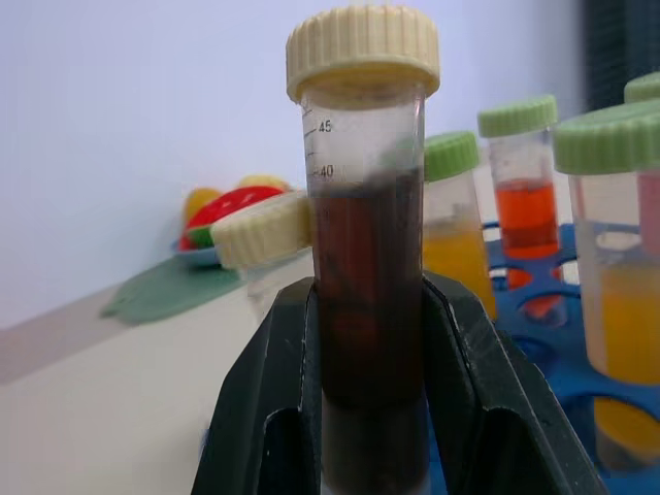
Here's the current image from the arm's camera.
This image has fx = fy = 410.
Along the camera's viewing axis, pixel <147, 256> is 0.560 m out.
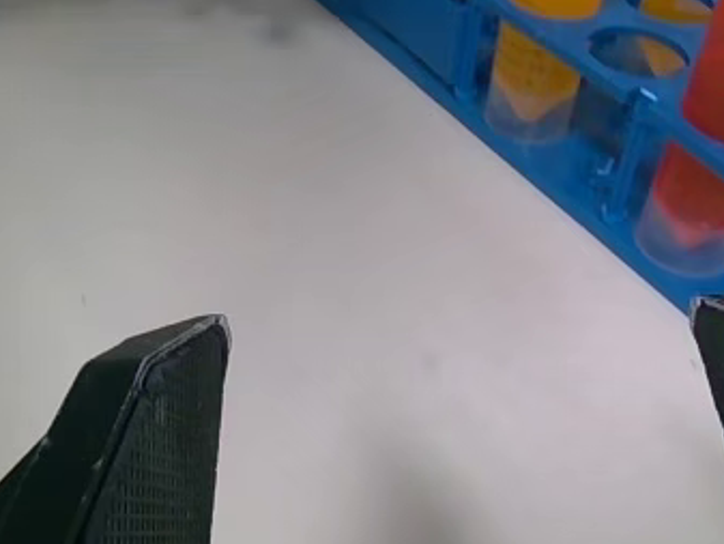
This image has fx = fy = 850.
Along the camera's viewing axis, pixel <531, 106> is 0.263 m out.
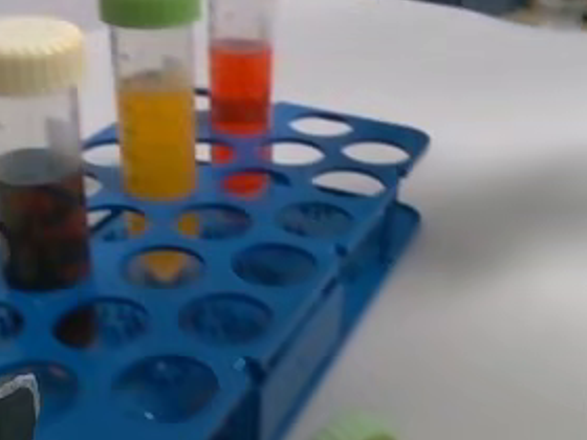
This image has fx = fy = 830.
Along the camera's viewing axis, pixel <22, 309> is 0.238 m out.
